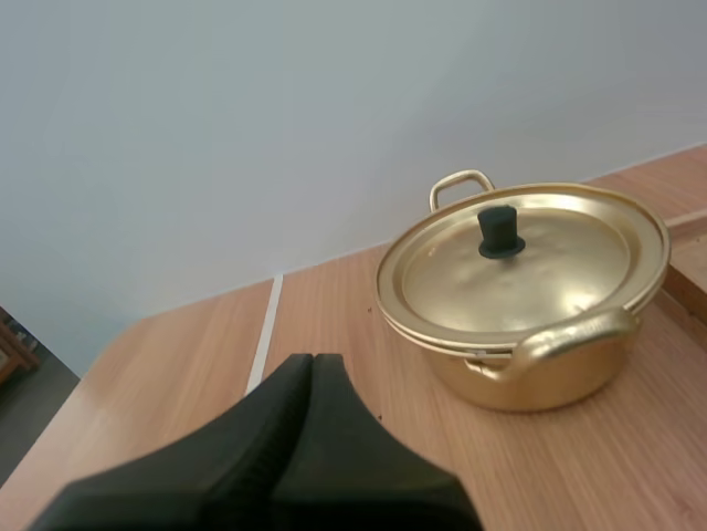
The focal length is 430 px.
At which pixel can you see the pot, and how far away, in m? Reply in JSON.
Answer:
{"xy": [529, 293], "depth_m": 0.222}

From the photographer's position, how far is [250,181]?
43.7 cm

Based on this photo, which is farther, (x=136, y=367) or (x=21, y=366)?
(x=21, y=366)

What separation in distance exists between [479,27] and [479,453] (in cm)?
34.2

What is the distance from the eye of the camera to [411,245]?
31.1 centimetres

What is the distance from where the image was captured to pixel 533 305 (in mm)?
216

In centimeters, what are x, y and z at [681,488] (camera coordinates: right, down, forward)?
(14.3, 10.1, 19.1)

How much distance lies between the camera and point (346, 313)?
39.3cm

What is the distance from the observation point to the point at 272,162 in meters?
0.427

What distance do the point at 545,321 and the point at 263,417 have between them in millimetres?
165

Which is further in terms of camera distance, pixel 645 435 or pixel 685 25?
pixel 685 25

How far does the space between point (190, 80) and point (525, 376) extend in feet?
1.199

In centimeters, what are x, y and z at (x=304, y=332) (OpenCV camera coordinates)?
(-5.1, 6.1, 38.8)

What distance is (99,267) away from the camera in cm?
48.0

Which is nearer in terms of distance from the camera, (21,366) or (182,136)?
(182,136)

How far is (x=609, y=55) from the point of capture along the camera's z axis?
39.0 centimetres

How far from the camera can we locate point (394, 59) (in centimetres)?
38.3

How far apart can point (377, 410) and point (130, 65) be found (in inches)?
14.08
